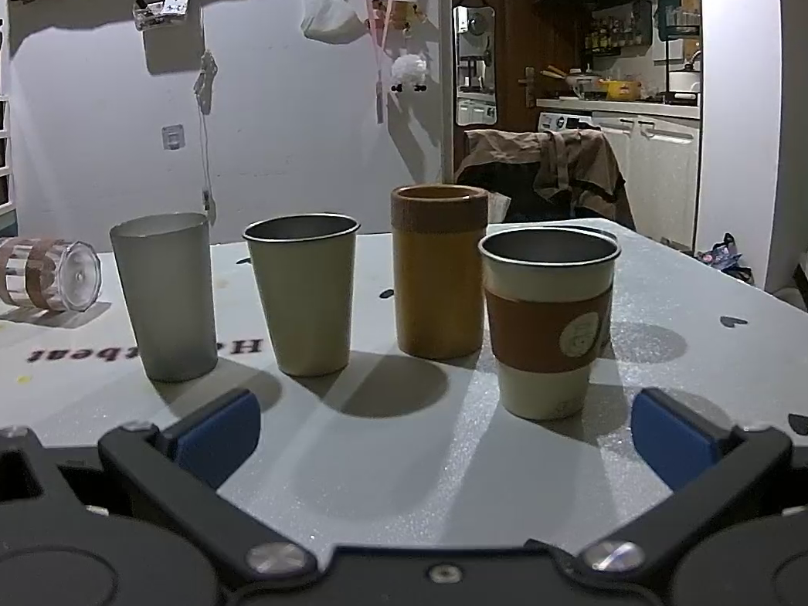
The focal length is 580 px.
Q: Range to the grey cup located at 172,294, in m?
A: Looks like 0.355 meters.
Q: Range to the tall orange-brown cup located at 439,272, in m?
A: Looks like 0.402 meters.
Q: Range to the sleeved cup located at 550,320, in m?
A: Looks like 0.304 meters.
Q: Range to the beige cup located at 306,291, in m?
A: Looks like 0.368 meters.
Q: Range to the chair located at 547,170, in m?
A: Looks like 1.407 meters.
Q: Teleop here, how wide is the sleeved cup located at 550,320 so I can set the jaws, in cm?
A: About 7.0 centimeters.
